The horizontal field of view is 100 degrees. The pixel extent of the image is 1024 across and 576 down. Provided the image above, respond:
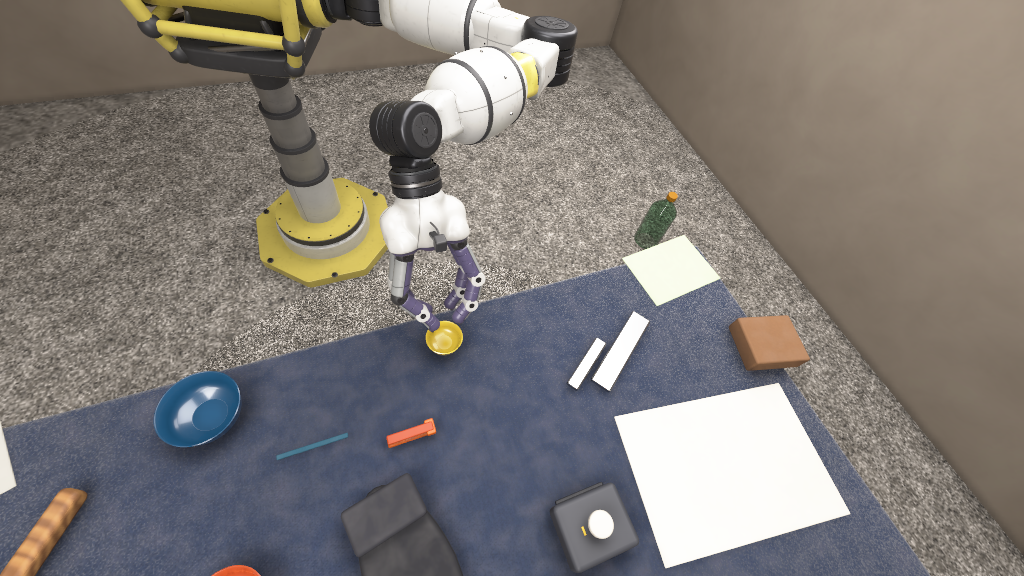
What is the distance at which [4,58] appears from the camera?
199.7 centimetres

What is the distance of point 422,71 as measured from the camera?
8.807 ft

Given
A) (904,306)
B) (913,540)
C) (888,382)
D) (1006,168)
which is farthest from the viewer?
(888,382)

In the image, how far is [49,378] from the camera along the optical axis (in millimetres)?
1506

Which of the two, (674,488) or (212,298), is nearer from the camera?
(674,488)

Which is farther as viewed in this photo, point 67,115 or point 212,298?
point 67,115

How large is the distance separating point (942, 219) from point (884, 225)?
187 mm

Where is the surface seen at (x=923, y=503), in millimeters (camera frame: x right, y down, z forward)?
(1553, 814, 1629)

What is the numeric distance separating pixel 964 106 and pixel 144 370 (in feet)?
9.723

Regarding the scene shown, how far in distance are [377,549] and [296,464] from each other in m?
0.223

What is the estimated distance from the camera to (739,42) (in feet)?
7.002

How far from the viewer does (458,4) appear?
963 mm

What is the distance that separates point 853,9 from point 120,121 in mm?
3329

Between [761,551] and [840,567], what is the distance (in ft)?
0.507

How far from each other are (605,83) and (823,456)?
8.424ft

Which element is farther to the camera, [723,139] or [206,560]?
[723,139]

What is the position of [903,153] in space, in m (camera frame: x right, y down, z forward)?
(1.465, -0.503, 1.615)

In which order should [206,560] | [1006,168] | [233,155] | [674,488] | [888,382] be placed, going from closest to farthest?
1. [206,560]
2. [674,488]
3. [1006,168]
4. [888,382]
5. [233,155]

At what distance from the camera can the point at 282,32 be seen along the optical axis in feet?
3.863

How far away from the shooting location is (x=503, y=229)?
2.094 m

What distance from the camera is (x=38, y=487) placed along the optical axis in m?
0.744

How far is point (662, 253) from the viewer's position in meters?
1.181

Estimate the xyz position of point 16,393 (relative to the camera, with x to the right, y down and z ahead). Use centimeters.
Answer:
(-168.6, 35.9, 146.9)
